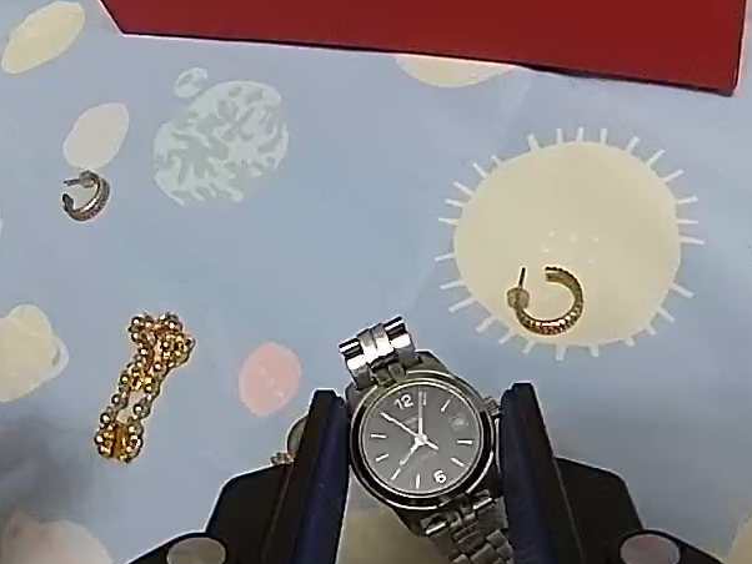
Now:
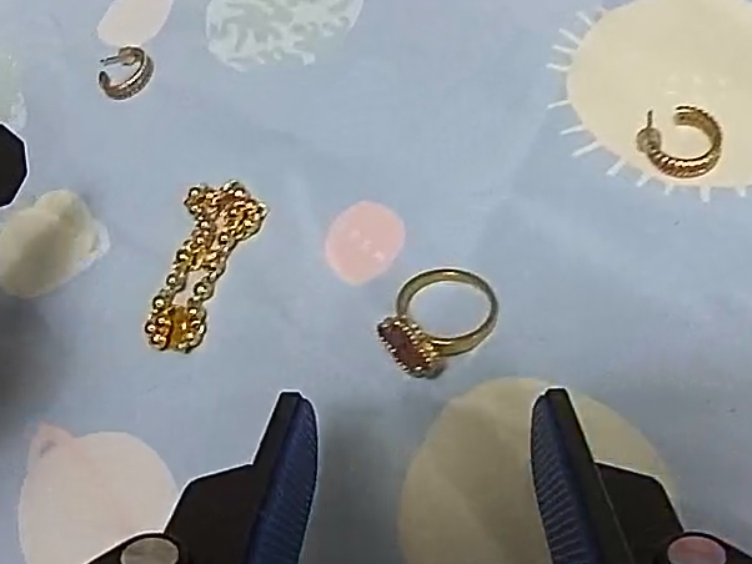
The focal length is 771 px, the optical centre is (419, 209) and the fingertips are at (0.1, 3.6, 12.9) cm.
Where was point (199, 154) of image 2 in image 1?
[142, 282]
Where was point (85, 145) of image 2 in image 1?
[50, 263]
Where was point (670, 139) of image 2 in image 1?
[537, 298]
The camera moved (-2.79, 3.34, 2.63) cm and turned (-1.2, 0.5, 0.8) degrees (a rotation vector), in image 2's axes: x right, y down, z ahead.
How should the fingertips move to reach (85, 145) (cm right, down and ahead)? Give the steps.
In image 1: (50, 263)
Lens distortion: too large to triangulate
Depth ≈ 20.7 cm
Right of the camera ≈ -9.6 cm
Down from the camera ≈ -1.9 cm
From the fingertips = (right, down, depth) - fingertips = (-9.6, -1.9, 20.7) - (0.1, 3.6, 12.9) = (-9.7, -5.5, 7.8) cm
Would closing now pinch that exact spot? no
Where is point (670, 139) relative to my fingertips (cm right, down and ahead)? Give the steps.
In image 1: (537, 298)
Lens distortion: small
Corrected for the turn = (537, 298) rotated by (1.2, -0.5, -0.8) degrees = (531, 280)
Parallax in y = 280 - 139 = 141 px
Pixels from centre = 280 - 209 = 71 px
Depth = (focal length · move down - pixels from centre · move ahead) / parallax = (771 · 3.34 - 71 · 2.63) / 141 = (2575.14 - 186.73) / 141 = 2388.41 / 141 = 16.9 cm
Right of the camera ≈ 5.8 cm
Down from the camera ≈ -1.6 cm
From the fingertips = (right, down, depth) - fingertips = (5.8, -1.6, 16.9) - (0.1, 3.6, 12.9) = (5.7, -5.2, 4.0) cm
Would closing now pinch that exact spot? no
